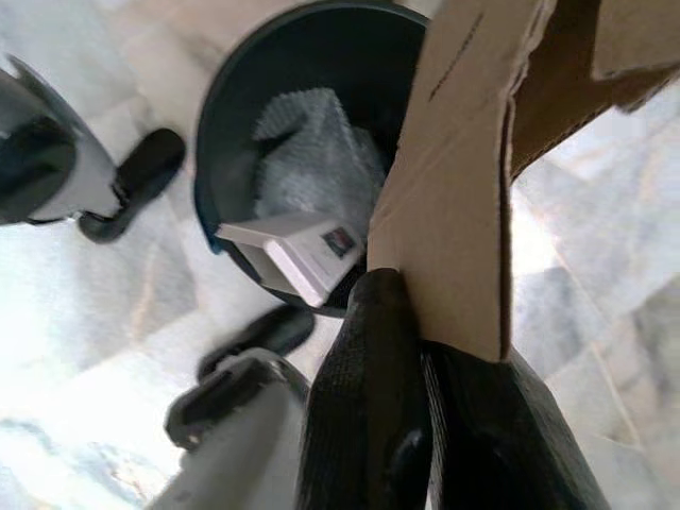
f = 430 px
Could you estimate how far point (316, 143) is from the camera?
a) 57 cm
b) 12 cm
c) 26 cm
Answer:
a
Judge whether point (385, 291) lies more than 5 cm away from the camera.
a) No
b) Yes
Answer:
b
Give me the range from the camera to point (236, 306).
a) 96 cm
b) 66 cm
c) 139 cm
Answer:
b
